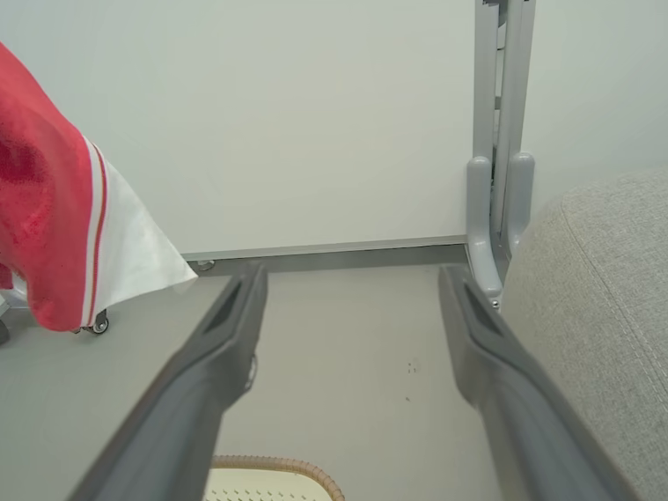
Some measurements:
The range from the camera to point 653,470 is 9.0 inches.
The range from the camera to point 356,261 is 38.2 inches.
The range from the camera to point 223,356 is 3.3 inches.
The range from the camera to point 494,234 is 32.2 inches.
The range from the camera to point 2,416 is 29.8 inches.
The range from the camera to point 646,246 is 12.9 inches.
